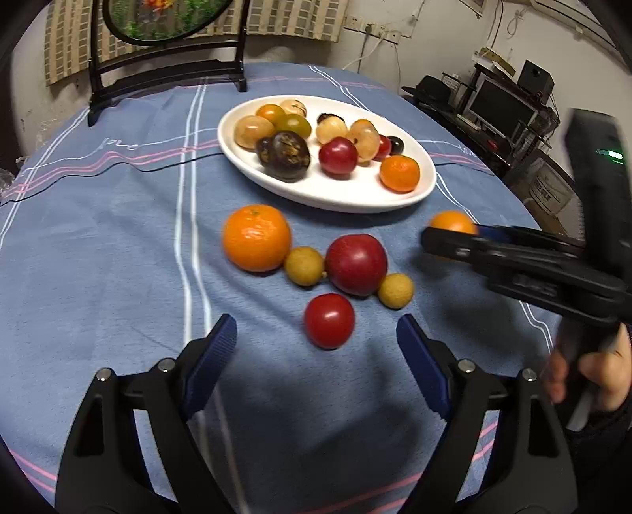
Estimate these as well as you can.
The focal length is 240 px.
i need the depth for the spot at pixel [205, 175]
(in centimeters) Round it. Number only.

22

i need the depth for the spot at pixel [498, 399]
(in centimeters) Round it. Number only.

5

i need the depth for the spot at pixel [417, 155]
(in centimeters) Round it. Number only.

28

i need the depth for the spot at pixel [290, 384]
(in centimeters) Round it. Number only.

12

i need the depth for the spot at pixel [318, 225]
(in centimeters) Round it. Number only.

20

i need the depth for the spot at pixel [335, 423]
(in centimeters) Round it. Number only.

11

